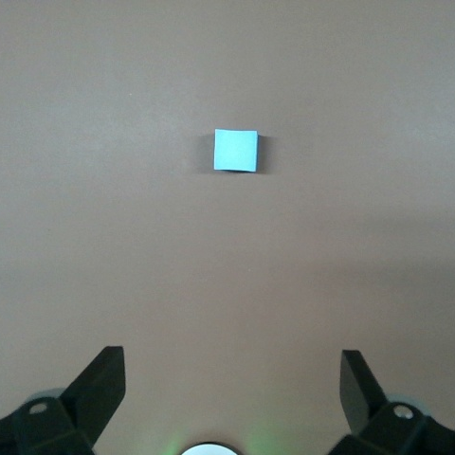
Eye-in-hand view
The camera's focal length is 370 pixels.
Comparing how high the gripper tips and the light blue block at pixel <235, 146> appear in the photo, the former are lower.
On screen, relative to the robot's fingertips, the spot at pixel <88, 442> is lower.
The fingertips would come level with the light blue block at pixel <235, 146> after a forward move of 39.5cm.
